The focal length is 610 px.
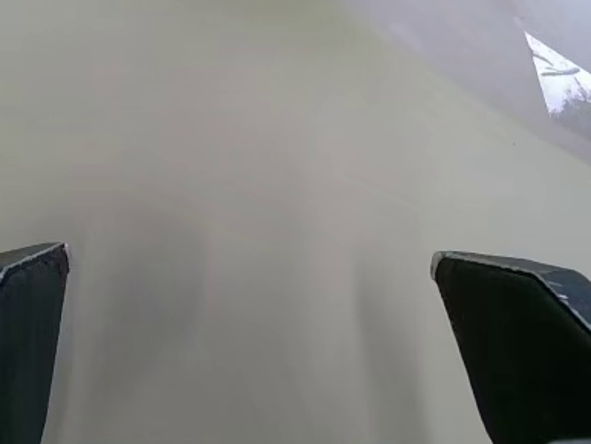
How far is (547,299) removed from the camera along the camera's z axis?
7.7 centimetres

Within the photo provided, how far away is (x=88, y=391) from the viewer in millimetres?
100

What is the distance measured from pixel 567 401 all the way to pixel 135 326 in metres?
0.072

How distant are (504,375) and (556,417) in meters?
0.011

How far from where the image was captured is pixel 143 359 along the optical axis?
109 mm

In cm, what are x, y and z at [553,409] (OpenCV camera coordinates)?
(3.1, 2.3, 7.7)

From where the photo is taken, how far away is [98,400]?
0.329 ft

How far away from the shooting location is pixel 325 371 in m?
0.129

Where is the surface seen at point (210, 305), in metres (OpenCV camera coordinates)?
(-0.018, 0.017, 0.123)

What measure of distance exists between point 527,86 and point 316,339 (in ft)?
0.635

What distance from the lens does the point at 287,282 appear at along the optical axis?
5.37 inches

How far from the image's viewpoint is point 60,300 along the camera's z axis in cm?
8.6

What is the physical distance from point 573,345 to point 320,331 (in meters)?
0.067

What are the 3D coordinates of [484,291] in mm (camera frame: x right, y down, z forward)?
(27, 10, 93)

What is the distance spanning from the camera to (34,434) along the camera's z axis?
3.00 inches

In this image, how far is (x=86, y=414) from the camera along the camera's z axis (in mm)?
98
